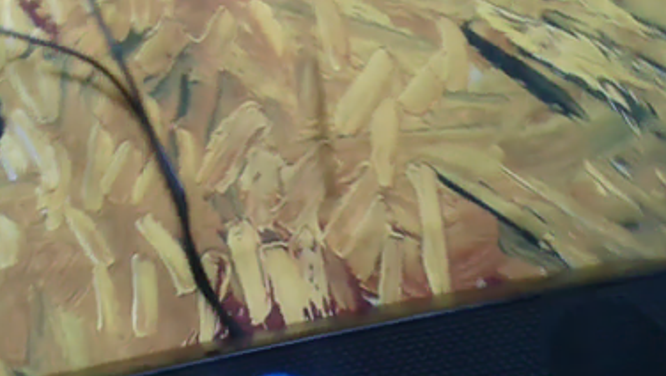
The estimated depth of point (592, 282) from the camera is 26.9 cm.
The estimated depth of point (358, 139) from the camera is 32.2 cm.
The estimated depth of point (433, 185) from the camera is 32.3 cm.
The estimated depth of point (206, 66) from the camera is 31.8 cm.
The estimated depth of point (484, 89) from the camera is 32.9 cm.
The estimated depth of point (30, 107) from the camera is 30.9 cm.
